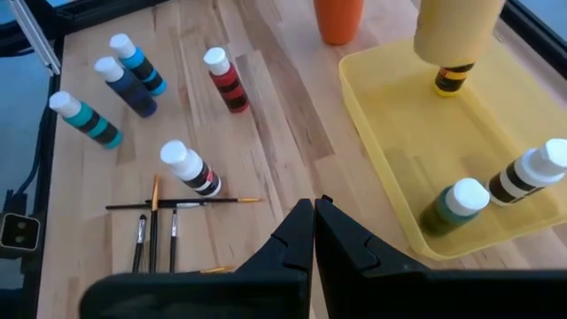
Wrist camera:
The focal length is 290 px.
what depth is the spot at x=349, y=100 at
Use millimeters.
366 millimeters
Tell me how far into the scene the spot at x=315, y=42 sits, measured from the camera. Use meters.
0.471 meters
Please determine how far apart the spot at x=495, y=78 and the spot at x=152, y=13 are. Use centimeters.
60.5 centimeters
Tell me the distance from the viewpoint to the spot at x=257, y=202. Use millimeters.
362 millimeters
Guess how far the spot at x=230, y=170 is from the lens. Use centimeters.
38.8 centimeters
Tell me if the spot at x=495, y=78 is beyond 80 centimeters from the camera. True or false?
false
